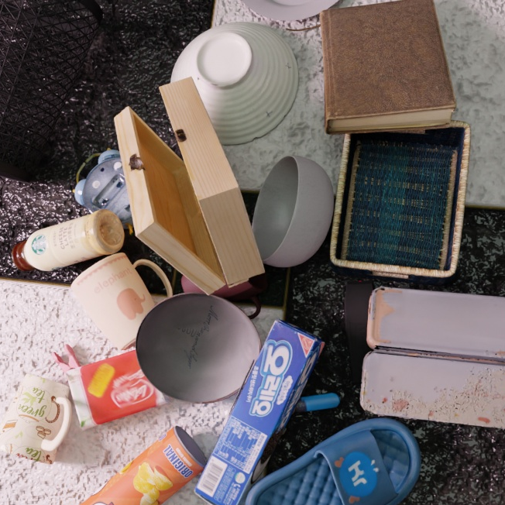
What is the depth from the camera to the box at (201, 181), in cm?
82.3
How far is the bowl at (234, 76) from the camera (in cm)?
92.7
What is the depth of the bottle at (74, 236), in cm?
91.6
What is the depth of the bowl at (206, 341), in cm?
86.3
